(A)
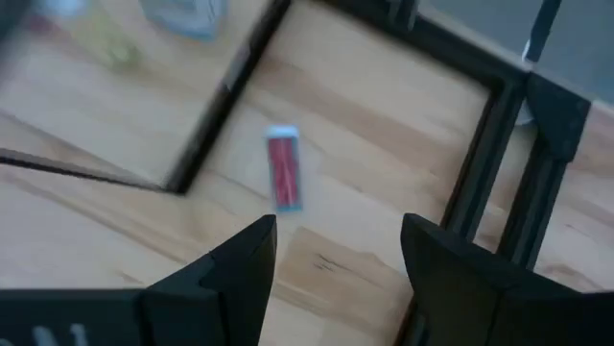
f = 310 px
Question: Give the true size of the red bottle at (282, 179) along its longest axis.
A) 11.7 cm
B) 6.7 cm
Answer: B) 6.7 cm

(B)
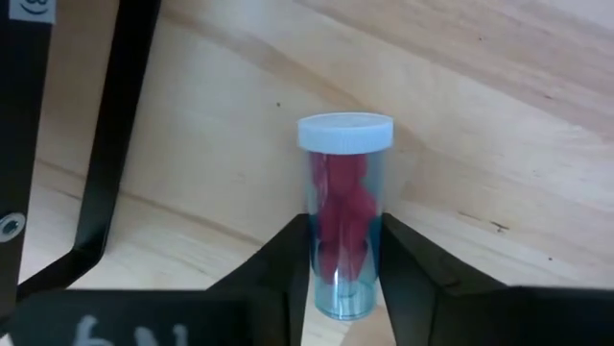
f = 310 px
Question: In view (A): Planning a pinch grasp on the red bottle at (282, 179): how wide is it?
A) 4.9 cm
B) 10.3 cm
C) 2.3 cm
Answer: C) 2.3 cm

